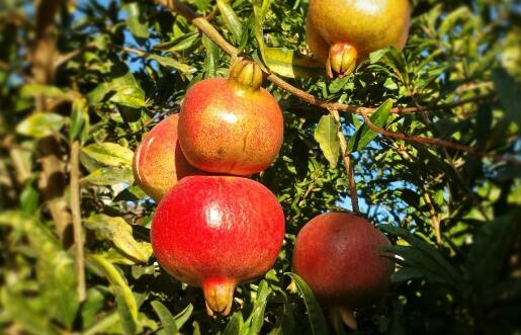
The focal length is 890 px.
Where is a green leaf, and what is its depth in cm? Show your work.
Pixel: (424, 256)
Edges: (380, 225), (460, 283)
Size in the image = √((460 - 380)² + (283 - 225)²) = 99 px
Real size ≈ 6.3 cm
Distance from the camera = focal length × real size / size in the image = 890 × 6.3 / 99 = 56.6 cm
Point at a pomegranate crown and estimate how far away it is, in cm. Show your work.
Pixel: (246, 74)
Edges: (231, 66), (261, 83)
Size in the image = √((261 - 231)² + (83 - 66)²) = 34 px
Real size ≈ 2.7 cm
Distance from the camera = focal length × real size / size in the image = 890 × 2.7 / 34 = 70.7 cm
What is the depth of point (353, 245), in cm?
72.2
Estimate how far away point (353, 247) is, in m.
0.720
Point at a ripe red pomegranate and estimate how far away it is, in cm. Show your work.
Pixel: (218, 234)
Edges: (156, 257), (281, 211)
Size in the image = √((281 - 156)² + (257 - 211)²) = 133 px
Real size ≈ 10.1 cm
Distance from the camera = focal length × real size / size in the image = 890 × 10.1 / 133 = 67.6 cm
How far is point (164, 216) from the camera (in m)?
0.674
